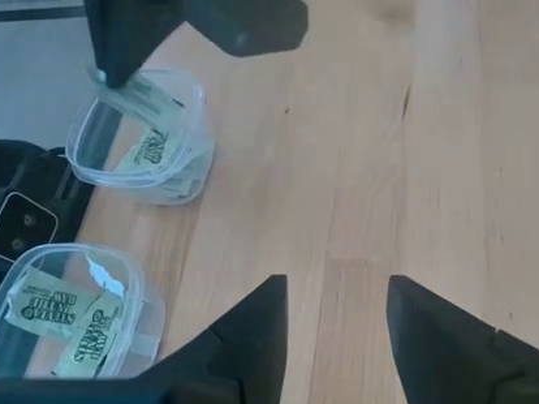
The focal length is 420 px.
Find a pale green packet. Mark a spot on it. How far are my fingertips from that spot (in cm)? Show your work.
Where the fingertips would meet: at (337, 306), depth: about 10.9 cm
Pale green packet: at (48, 301), depth: about 24.3 cm
Ahead = object depth - fingertip depth = 24.3 - 10.9 = 13.4 cm
Right of the fingertips: about -15.4 cm
Down from the fingertips: about 2.0 cm
Total distance = sqrt(ahead^2 + right^2 + down^2) = sqrt(13.4^2 + (-15.4)^2 + 2.0^2) = 20.5 cm
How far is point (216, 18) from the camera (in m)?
0.162
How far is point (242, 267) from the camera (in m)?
0.266
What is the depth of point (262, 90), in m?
0.329
